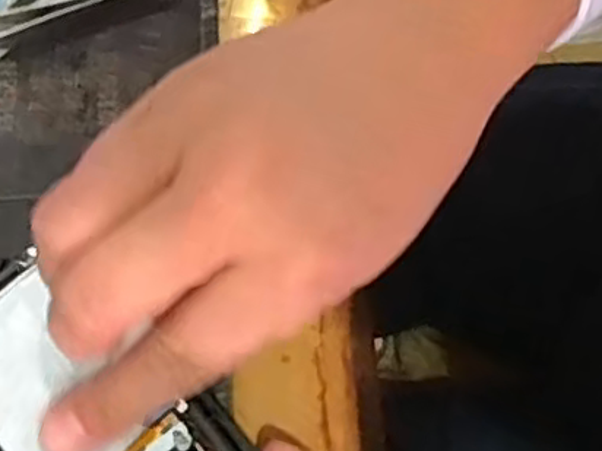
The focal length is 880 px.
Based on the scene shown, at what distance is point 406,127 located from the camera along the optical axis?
22.5cm

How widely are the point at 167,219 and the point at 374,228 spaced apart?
1.98 inches

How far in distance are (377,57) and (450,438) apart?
0.38 meters

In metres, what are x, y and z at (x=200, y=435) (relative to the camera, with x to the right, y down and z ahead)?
(-0.028, 0.058, 0.249)

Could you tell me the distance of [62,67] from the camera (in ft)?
0.95

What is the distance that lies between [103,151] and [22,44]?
9.4cm

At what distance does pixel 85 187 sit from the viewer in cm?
20.9

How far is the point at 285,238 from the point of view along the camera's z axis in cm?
20.5

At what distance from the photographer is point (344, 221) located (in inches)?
8.31

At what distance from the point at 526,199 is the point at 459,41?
1.098ft

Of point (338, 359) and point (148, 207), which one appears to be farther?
point (338, 359)

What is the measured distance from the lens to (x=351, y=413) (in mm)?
272

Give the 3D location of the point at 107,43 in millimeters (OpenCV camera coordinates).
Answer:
(-66, -62, 292)

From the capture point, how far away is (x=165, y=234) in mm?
204

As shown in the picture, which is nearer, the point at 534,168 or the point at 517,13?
the point at 517,13

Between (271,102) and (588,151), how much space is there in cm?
37.5

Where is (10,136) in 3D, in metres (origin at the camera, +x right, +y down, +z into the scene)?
(-0.095, -0.029, 0.281)

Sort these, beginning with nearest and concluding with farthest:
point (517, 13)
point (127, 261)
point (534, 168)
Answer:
point (127, 261), point (517, 13), point (534, 168)

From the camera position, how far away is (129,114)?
228 mm

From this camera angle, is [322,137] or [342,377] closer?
[322,137]

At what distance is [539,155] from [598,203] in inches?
1.76

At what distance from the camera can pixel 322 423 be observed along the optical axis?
0.875 ft

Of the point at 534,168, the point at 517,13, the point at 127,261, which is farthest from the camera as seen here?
the point at 534,168
